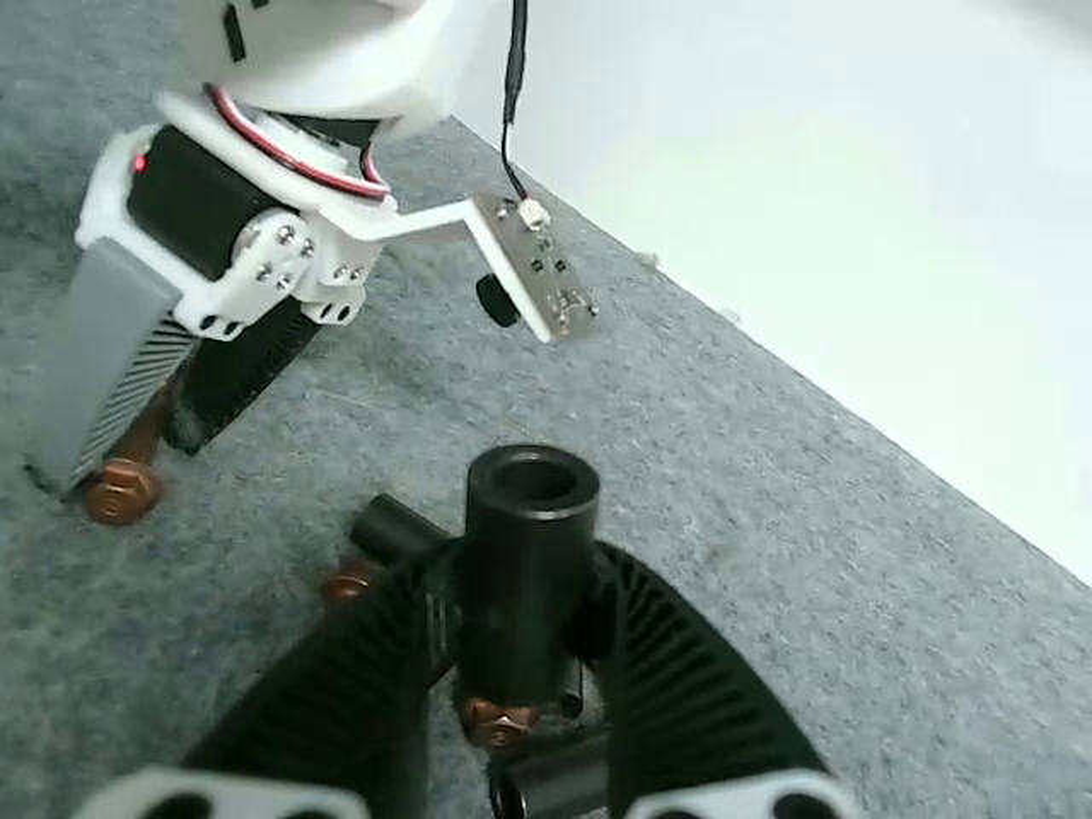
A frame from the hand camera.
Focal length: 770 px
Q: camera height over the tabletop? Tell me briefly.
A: The camera is at 184 mm.
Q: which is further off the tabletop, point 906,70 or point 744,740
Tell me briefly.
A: It's point 906,70.
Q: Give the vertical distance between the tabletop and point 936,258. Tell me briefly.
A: It's 90 mm up.
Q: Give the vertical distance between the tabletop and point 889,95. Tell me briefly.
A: Its height is 142 mm.
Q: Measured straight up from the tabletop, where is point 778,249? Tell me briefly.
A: Its height is 50 mm.
